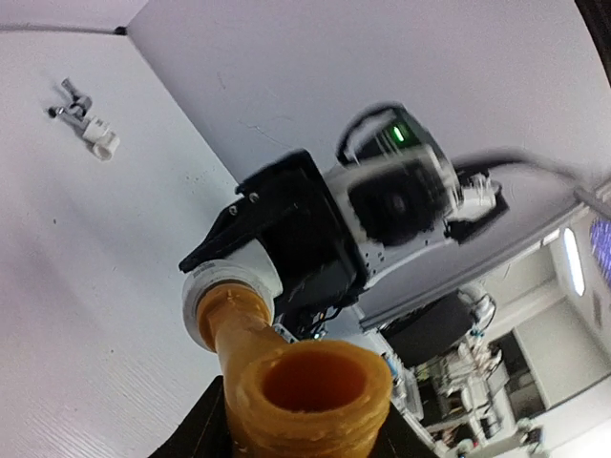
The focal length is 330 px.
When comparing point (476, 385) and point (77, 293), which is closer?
point (77, 293)

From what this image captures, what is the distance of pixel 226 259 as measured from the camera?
16.9 centimetres

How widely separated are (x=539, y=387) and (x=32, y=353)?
5604 mm

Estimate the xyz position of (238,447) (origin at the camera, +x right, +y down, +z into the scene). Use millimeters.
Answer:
(-14, 52, 62)

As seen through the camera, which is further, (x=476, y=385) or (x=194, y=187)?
(x=476, y=385)

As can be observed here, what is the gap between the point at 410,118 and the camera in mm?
237

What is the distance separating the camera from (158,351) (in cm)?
35.4

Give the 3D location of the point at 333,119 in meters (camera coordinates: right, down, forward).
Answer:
(0.079, -0.229, 0.691)

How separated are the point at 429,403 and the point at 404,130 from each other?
1.734 metres

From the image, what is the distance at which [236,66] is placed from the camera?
0.673 m

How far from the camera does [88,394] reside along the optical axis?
0.820ft

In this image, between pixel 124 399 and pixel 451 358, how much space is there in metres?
3.174

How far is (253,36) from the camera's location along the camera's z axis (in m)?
0.640

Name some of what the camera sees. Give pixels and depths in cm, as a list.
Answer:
- small silver faucet (84, 101): 40.4 cm

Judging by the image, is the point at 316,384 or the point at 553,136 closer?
the point at 316,384

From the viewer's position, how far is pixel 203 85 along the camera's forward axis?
27.54 inches

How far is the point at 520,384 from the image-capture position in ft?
12.727

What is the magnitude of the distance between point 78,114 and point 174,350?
1.205 feet
